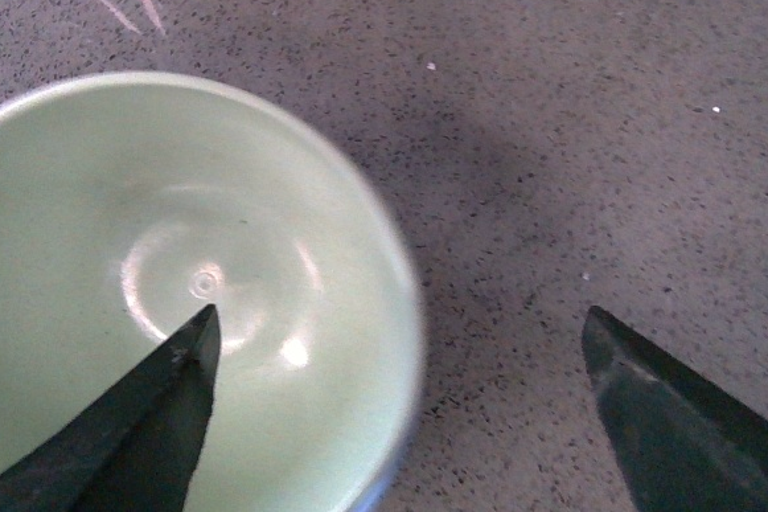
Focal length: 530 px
[request] How far is it, along the gripper's heading, from the fingertips to the green bowl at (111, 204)?
[reply] The green bowl is 2.7 inches ahead.
[request] Work out how far left or right the green bowl is from the claw.
[reply] Just about 3.3 inches to the left.
